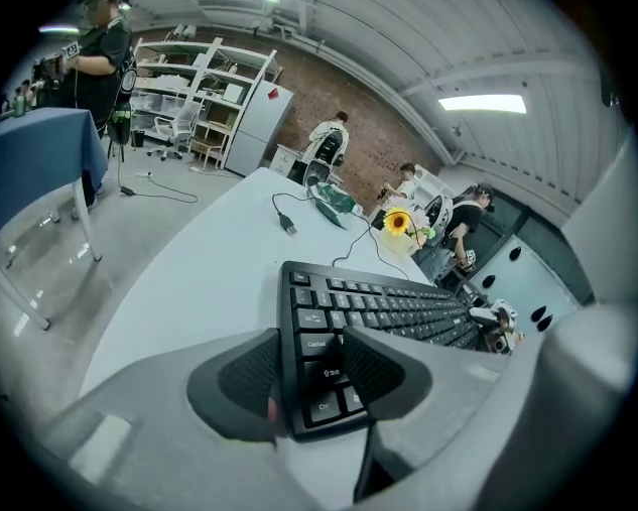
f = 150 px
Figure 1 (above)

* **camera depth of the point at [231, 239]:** 16.2 cm
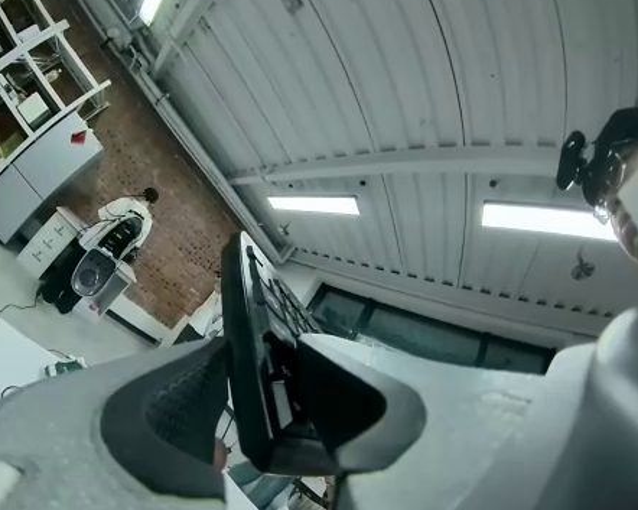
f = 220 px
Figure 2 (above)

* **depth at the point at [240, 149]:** 265.1 cm
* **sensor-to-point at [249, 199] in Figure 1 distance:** 24.6 cm
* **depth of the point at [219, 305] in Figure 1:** 10.5 cm
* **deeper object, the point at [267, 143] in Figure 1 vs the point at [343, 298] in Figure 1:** the point at [267, 143] in Figure 1
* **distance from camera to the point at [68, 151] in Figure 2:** 109.2 cm
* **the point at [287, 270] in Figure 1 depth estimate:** 14.7 cm
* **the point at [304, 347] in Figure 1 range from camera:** 9.6 cm
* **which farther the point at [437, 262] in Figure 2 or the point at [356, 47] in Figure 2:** the point at [437, 262] in Figure 2
